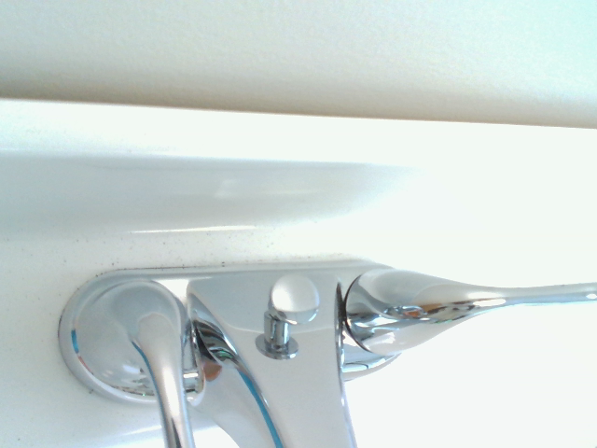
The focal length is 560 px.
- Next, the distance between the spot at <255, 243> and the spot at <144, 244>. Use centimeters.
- 4.9 centimeters.
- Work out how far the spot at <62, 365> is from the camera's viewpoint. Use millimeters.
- 214 millimeters.
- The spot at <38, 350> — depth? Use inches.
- 8.3 inches.
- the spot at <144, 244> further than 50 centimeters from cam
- No.
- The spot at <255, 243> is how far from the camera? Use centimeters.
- 25.5 centimeters.
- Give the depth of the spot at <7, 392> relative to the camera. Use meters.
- 0.205 meters.
